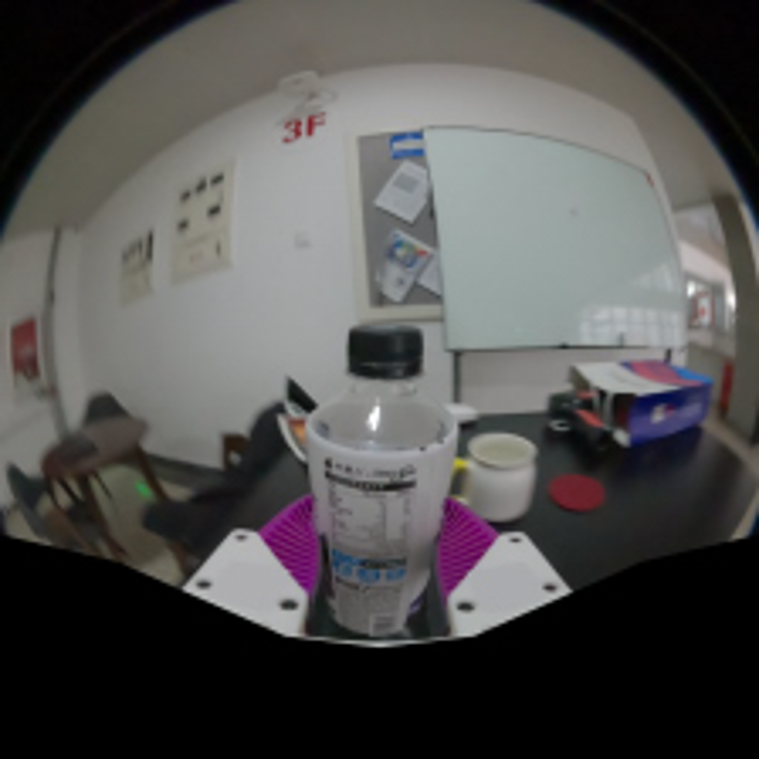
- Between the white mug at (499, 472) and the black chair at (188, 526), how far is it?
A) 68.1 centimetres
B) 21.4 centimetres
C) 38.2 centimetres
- A
